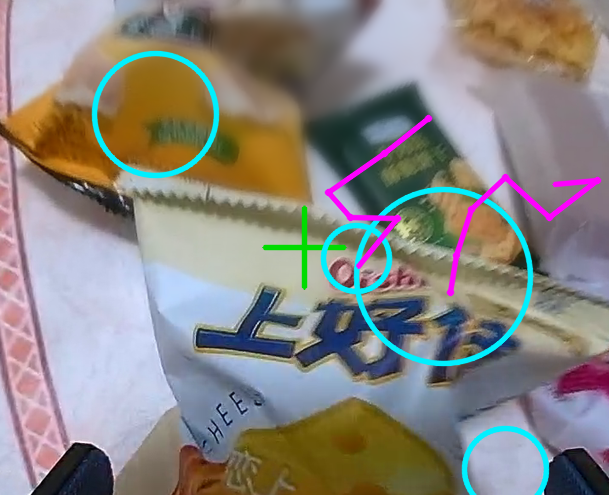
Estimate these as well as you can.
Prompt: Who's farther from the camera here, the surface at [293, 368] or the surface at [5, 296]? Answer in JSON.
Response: {"value": "surface at [5, 296]"}

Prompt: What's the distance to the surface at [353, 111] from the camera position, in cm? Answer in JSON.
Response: {"value_cm": 20.0}

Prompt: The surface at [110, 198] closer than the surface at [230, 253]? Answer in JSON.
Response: {"value": false}

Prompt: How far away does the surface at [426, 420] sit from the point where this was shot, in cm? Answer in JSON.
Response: {"value_cm": 9.8}

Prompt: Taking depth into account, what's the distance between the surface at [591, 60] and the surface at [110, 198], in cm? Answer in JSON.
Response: {"value_cm": 23.2}

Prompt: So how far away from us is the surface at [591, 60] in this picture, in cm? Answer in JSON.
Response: {"value_cm": 22.7}

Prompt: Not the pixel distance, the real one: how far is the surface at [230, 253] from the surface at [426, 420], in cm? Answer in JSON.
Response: {"value_cm": 5.3}

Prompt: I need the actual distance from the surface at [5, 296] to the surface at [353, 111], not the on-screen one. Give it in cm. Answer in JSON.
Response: {"value_cm": 14.5}

